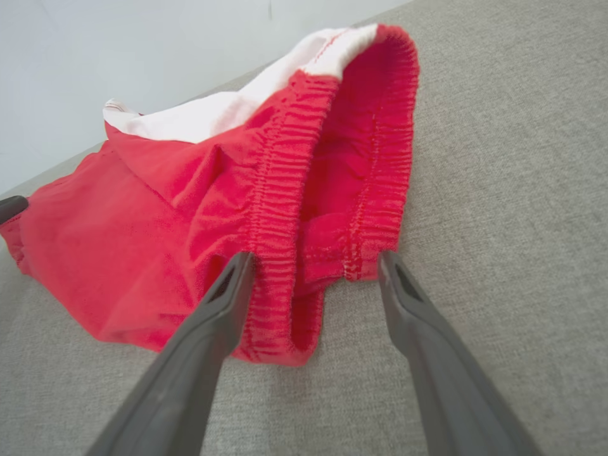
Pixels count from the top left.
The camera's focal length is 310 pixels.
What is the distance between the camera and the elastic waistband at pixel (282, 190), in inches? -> It's roughly 4.1in from the lens.
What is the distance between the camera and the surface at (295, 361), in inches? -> It's roughly 4.4in from the lens.
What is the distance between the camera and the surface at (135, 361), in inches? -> It's roughly 5.8in from the lens.
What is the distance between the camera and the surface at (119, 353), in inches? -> It's roughly 6.0in from the lens.
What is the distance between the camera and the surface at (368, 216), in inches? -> It's roughly 4.5in from the lens.
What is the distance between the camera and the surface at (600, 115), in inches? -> It's roughly 4.7in from the lens.
